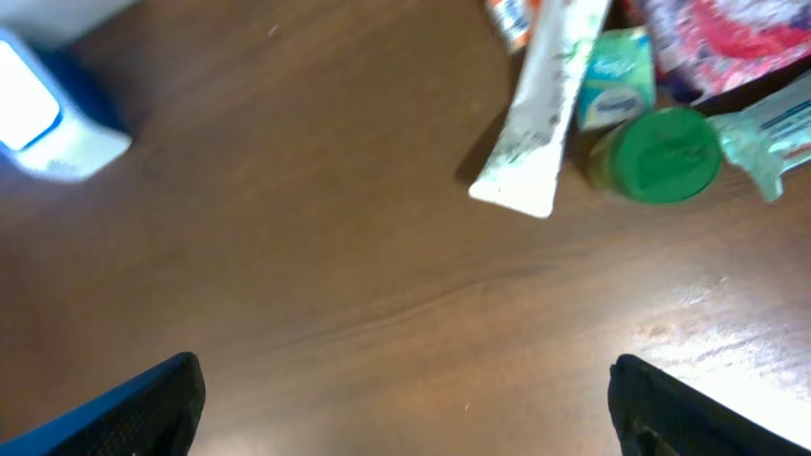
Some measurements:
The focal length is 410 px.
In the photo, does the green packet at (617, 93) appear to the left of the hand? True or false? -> false
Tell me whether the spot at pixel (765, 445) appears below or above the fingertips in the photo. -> below
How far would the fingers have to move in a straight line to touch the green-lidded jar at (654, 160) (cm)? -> 27.1
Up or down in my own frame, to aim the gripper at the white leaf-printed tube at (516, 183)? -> down
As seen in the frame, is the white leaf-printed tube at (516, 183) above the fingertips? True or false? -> true
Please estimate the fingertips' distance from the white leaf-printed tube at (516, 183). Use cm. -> 29.1
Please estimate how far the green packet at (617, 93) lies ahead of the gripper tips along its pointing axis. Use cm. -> 28.0
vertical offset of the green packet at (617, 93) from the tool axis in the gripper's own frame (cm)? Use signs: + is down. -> -3.2
